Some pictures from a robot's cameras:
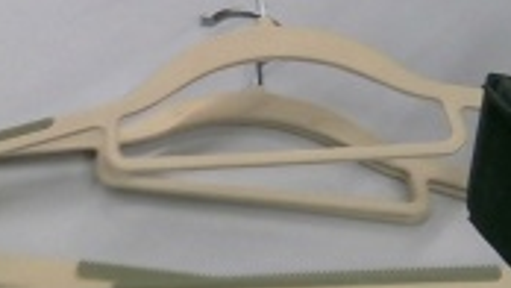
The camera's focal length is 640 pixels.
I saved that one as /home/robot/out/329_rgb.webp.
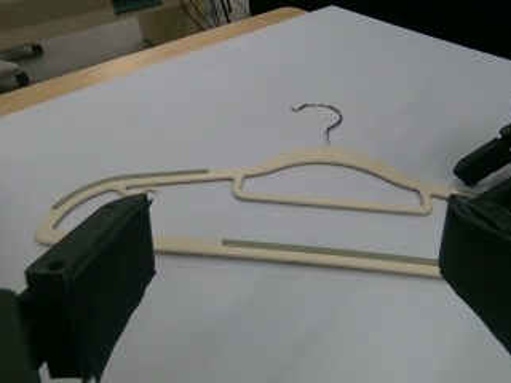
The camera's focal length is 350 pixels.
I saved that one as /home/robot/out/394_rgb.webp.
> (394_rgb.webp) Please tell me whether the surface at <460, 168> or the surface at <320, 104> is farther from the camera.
Checking the surface at <460, 168> against the surface at <320, 104>, the farther from the camera turns out to be the surface at <320, 104>.
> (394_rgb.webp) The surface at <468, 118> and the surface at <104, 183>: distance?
From the surface at <468, 118> to the surface at <104, 183> it is 356 millimeters.
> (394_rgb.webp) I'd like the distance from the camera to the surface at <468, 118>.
The depth at the surface at <468, 118> is 351 millimeters.
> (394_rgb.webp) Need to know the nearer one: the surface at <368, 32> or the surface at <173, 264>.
The nearer to the camera, of the surface at <368, 32> and the surface at <173, 264>, is the surface at <173, 264>.
